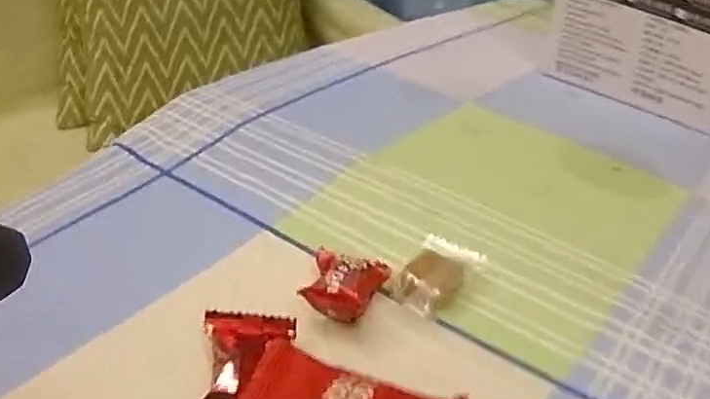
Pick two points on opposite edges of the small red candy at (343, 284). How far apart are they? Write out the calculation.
Real span ≈ 2.5 cm
Edge pixels: (329, 318), (355, 258)
Apparent span = sqrt((355 - 329)^2 + (318 - 258)^2) = 65 px
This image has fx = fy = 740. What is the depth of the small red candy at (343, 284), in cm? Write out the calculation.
Depth = focal length * real span / apparent span = 740 * 2.5 / 65 = 28.5 cm
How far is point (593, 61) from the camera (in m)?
0.467
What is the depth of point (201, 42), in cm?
103.4
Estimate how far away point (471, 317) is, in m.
0.288
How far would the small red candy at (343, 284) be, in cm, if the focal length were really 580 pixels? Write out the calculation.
Depth = focal length * real span / apparent span = 580 * 2.5 / 65 = 22.3 cm
